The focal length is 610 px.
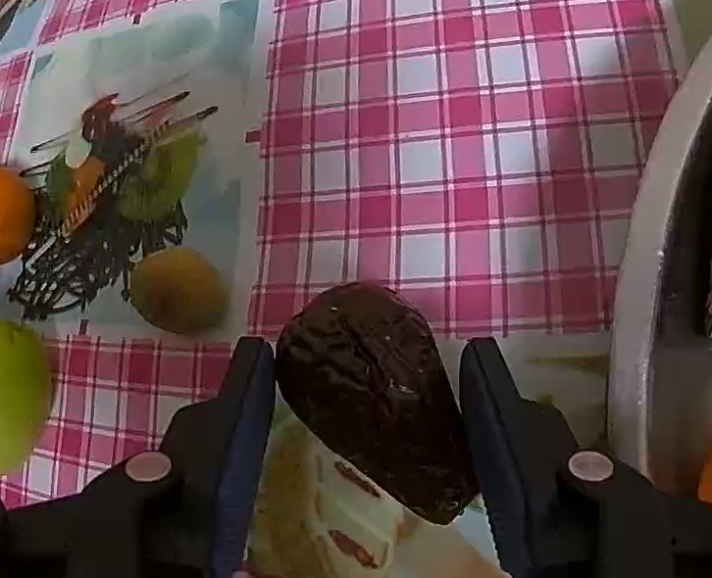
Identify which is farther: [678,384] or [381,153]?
[381,153]

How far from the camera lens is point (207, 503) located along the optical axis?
76 millimetres

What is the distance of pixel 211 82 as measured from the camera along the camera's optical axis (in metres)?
0.184

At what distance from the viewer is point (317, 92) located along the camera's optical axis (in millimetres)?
170

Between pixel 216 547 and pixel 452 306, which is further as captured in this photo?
pixel 452 306

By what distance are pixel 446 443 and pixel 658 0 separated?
0.133 m

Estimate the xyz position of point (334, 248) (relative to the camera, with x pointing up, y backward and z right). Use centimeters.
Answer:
(1.1, -16.1, -0.6)

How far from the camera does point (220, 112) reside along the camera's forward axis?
0.593 feet

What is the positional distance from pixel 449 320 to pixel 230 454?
74 millimetres

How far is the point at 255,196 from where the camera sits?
0.171m

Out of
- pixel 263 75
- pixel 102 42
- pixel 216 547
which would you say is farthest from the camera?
pixel 102 42

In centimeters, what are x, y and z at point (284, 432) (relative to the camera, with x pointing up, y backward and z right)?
(-3.7, -15.2, -1.8)

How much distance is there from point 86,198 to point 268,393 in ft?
0.398

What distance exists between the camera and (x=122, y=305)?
7.01 inches

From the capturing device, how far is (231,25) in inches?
7.37

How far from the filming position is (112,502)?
0.234ft

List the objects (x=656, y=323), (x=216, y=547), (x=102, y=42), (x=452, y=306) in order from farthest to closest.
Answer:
1. (x=102, y=42)
2. (x=452, y=306)
3. (x=656, y=323)
4. (x=216, y=547)

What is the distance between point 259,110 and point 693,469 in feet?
0.502

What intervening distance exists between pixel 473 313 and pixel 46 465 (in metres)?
0.141

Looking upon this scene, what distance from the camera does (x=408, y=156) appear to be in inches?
6.24

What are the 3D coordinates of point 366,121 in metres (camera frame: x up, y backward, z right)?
(0.047, -0.164, 0.003)

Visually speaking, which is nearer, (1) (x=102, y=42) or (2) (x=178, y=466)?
(2) (x=178, y=466)

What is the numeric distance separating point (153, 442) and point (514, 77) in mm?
144
